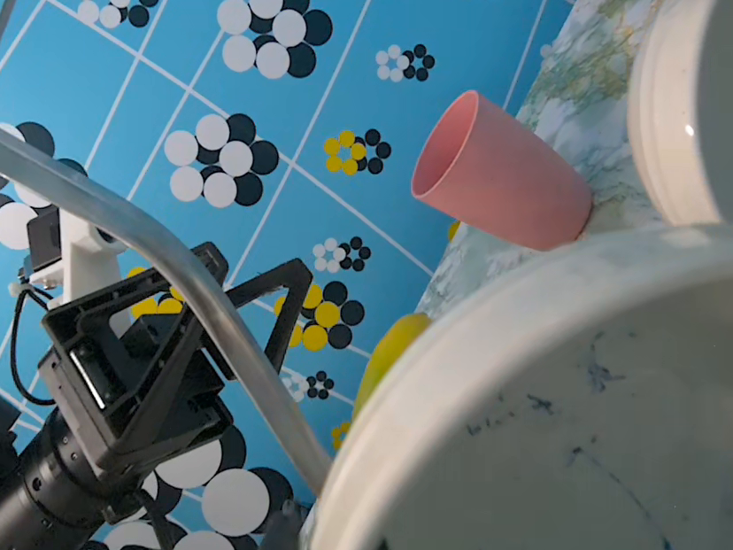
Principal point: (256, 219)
**Question:** Compute the position of the pink cup relative to the camera in metres. Axis convention: x right, y up, z backward.
**Answer:** (0.126, 0.019, -0.384)

